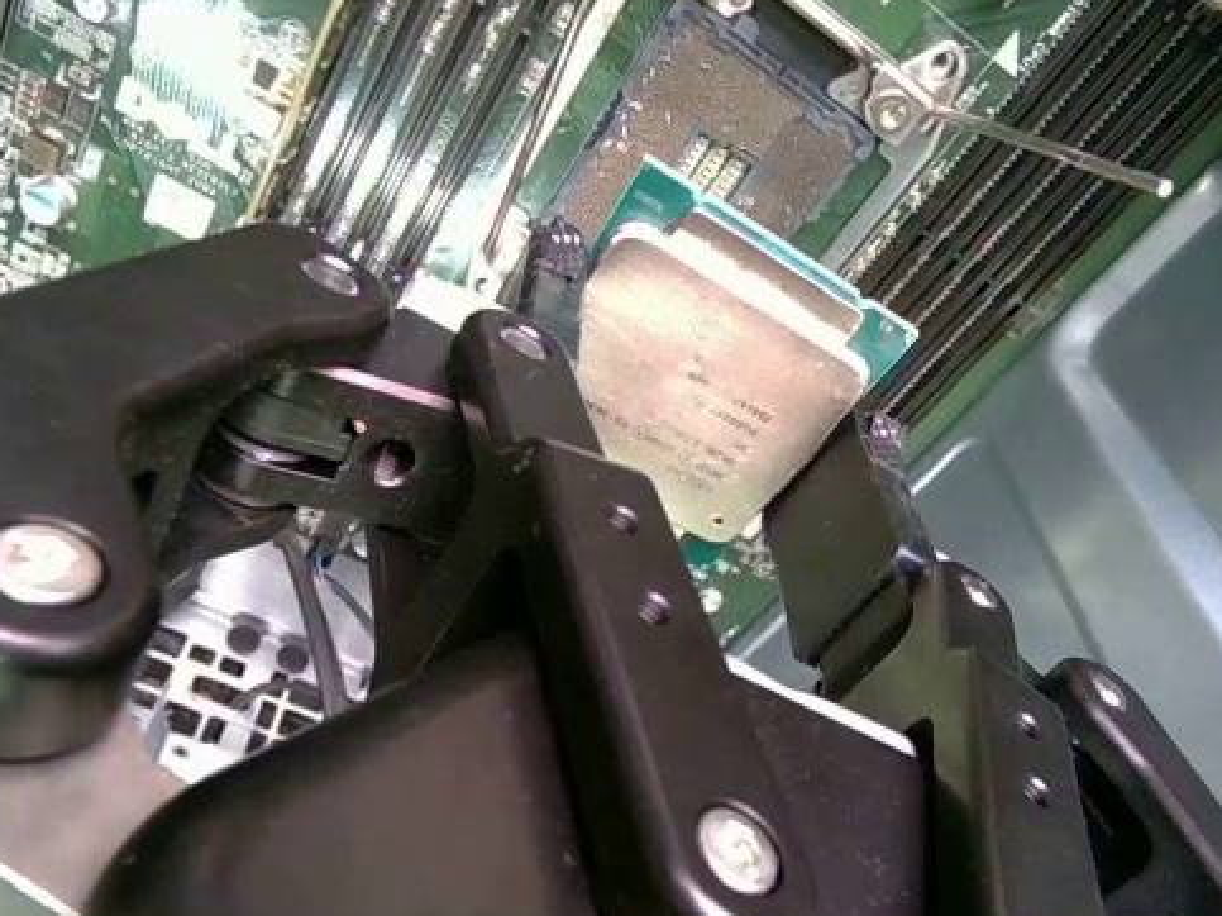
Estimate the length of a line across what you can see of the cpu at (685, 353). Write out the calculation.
Real size: about 4.3 cm
Opposite edges: (586, 288), (820, 443)
Apparent size = sqrt((820 - 586)^2 + (443 - 288)^2) = 281 px
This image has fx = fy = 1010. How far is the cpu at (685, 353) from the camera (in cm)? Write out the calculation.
Distance from the camera = focal length * real size / apparent size = 1010 * 4.3 / 281 = 15.5 cm
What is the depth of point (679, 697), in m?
0.076
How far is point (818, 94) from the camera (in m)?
0.205
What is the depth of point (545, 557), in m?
0.086
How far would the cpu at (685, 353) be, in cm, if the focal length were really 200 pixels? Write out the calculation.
Distance from the camera = focal length * real size / apparent size = 200 * 4.3 / 281 = 3.1 cm
